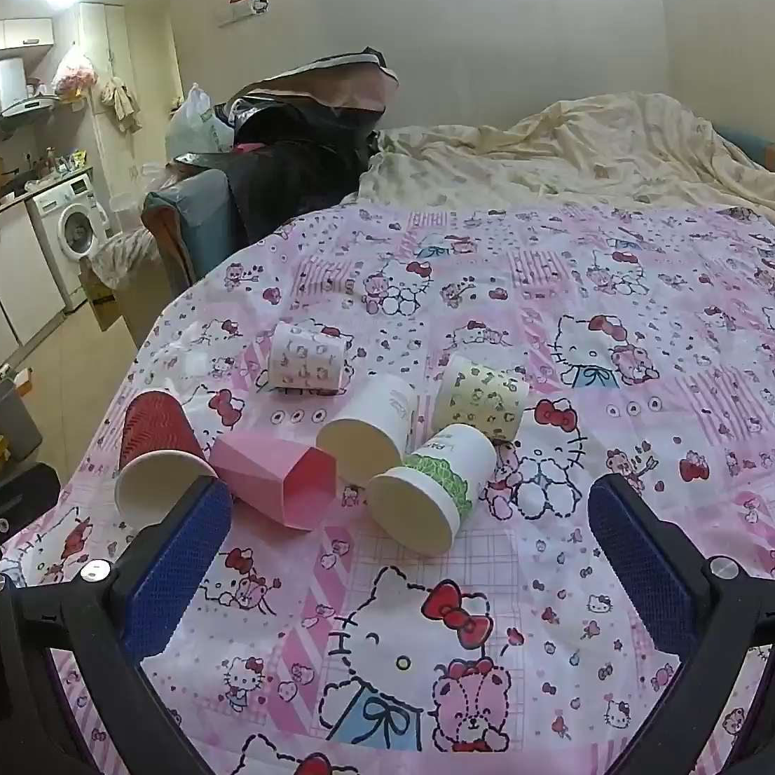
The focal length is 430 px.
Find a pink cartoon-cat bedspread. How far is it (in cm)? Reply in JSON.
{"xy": [691, 355], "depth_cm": 40.5}
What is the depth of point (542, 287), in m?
0.57
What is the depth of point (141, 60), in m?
2.26
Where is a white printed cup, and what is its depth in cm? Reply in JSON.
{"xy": [422, 501], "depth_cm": 25.5}
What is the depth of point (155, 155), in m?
2.70
